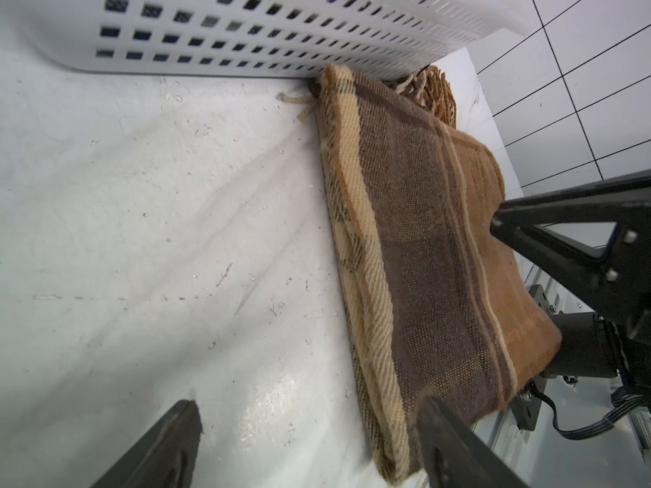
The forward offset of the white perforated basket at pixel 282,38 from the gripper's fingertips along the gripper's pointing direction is 10.8 cm.
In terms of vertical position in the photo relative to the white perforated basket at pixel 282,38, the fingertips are further down.
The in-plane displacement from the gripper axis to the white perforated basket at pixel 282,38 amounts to 0.5 cm left and 11.3 cm up.
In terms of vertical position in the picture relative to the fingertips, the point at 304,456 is further down.
